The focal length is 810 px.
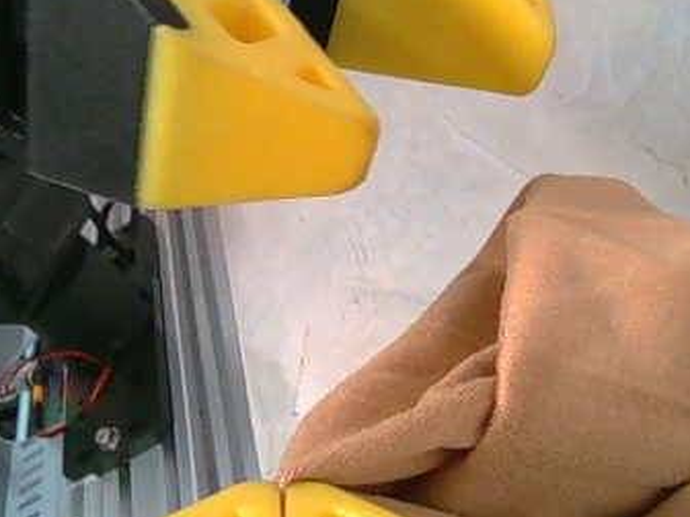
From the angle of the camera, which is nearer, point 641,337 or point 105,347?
point 641,337

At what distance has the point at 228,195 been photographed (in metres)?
0.134

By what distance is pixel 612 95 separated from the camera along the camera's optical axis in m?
0.421

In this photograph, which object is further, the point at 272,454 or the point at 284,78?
the point at 272,454

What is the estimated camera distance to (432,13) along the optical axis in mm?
177

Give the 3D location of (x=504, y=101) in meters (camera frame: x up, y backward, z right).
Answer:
(0.089, -0.462, 0.089)

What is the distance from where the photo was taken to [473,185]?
43.1 centimetres

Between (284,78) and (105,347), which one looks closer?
(284,78)

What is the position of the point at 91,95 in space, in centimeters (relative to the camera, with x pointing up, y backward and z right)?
(2.7, -13.0, -4.2)

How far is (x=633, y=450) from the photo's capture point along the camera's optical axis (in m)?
0.112

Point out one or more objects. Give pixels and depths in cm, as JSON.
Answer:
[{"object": "cloth", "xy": [649, 386], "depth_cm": 11.5}]

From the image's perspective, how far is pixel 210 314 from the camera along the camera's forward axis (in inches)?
18.51

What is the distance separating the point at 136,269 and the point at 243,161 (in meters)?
0.413

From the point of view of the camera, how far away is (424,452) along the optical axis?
100 mm

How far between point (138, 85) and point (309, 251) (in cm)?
34.1

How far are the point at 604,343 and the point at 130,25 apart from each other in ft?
0.270

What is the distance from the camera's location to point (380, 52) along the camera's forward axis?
0.623 feet

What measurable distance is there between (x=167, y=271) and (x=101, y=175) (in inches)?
15.37
